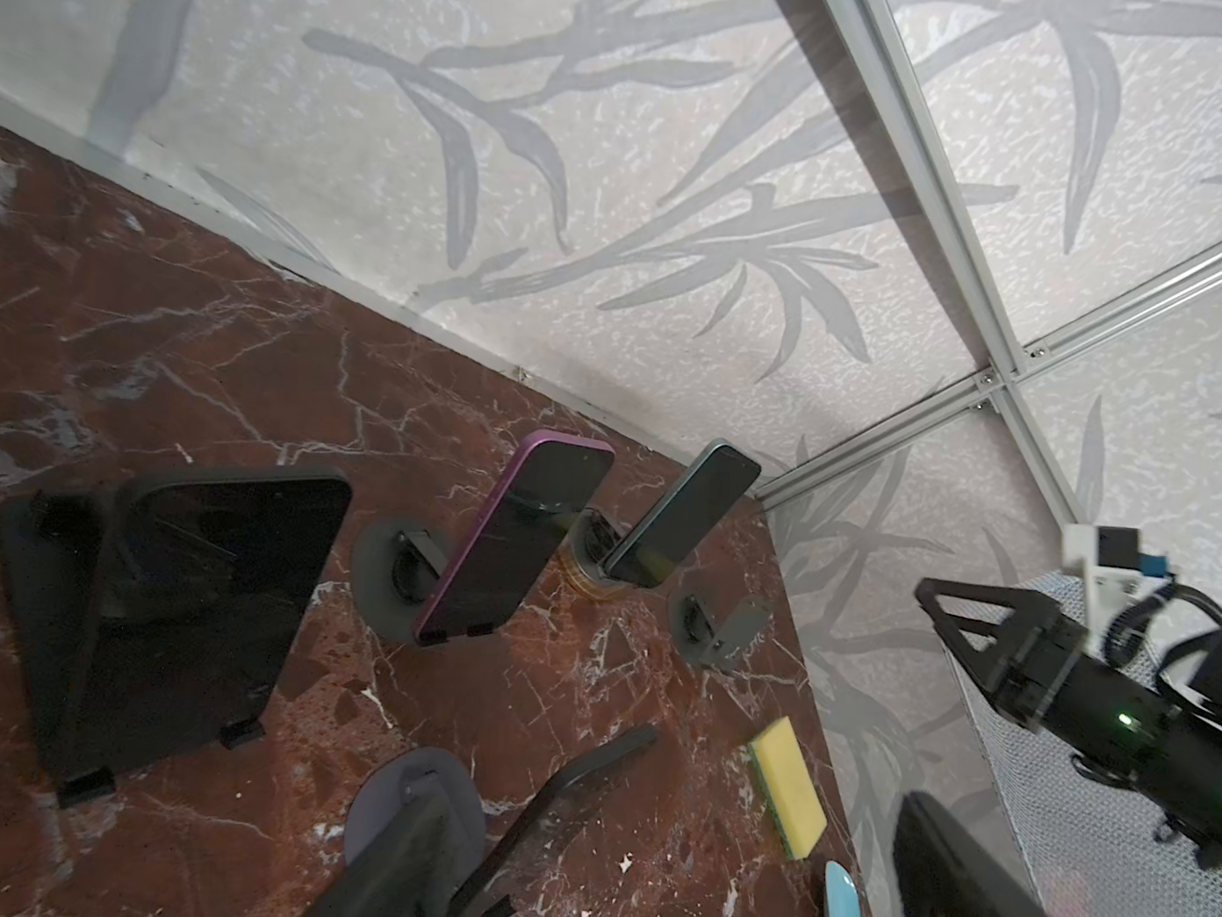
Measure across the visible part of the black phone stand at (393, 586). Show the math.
True size ≈ 7.7 cm
Edge pixels: (382, 638), (408, 519)
Size in pixels = √((408 − 382)² + (638 − 519)²) = 122 px
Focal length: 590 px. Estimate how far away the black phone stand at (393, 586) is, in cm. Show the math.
Distance = focal length × true size ÷ size in pixels = 590 × 7.7 ÷ 122 = 37.2 cm
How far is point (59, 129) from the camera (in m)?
0.348
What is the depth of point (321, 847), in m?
0.302
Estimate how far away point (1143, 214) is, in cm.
61.3
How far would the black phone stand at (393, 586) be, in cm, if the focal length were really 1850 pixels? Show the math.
Distance = focal length × true size ÷ size in pixels = 1850 × 7.7 ÷ 122 = 116.8 cm
